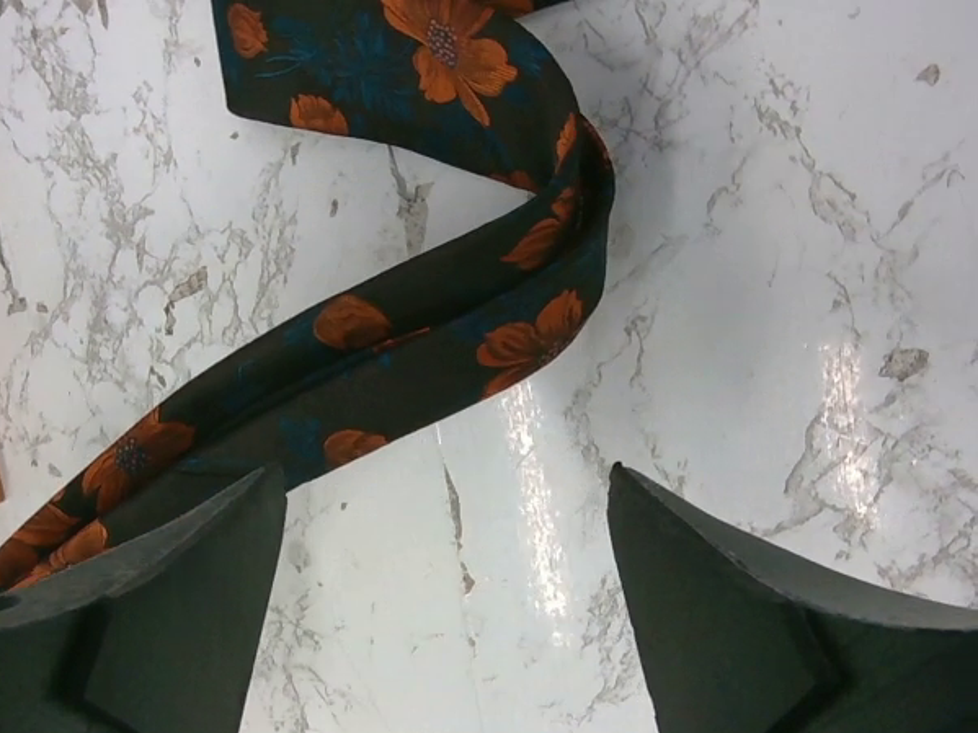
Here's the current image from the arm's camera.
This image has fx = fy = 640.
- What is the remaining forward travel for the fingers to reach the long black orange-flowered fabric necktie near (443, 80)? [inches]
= 5.2
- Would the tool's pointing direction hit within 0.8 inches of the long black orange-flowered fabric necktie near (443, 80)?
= nope
